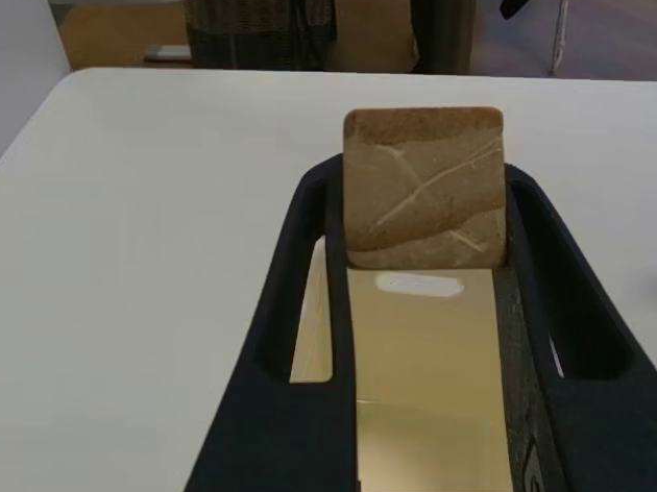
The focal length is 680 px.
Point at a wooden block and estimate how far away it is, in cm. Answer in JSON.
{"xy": [423, 153], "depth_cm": 11.1}
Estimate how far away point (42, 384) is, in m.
0.40
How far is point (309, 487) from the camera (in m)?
0.07
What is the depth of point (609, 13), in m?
2.05
